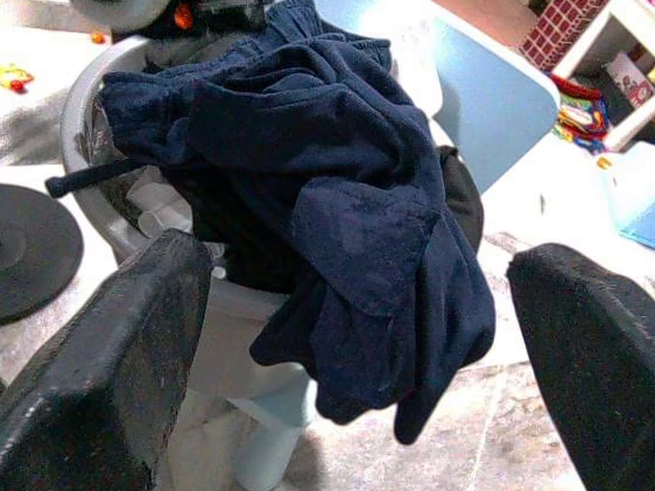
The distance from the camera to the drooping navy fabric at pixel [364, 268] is 22.4cm.
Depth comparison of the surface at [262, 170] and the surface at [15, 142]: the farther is the surface at [15, 142].
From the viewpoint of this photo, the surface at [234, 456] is 75.5cm away.
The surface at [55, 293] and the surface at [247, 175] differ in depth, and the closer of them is the surface at [247, 175].
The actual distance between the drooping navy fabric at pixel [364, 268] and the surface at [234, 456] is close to 64.5cm.
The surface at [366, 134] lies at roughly 24.6cm from the camera.
